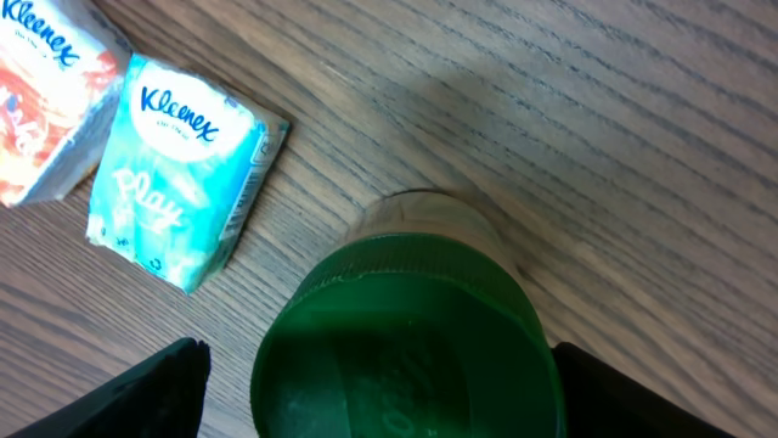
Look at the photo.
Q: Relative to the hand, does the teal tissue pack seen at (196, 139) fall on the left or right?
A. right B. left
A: B. left
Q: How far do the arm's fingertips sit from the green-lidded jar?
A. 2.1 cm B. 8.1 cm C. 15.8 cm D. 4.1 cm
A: A. 2.1 cm
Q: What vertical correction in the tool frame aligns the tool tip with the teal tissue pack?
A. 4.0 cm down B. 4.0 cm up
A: B. 4.0 cm up
